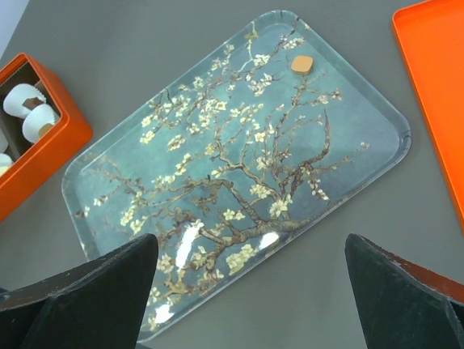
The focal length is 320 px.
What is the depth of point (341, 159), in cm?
39.6
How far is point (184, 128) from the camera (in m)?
0.474
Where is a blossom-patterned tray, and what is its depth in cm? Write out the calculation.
Pixel: (248, 149)
Endpoints: (105, 252), (354, 70)
Span in the image = sqrt((354 - 105)**2 + (252 - 70)**2) = 308 px
Real span ~ 42.8 cm
Depth = focal length * real span / span in the image = 320 * 42.8 / 308 = 44.5 cm
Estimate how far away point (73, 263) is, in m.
0.469
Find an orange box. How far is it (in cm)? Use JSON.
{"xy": [38, 159], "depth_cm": 49.4}
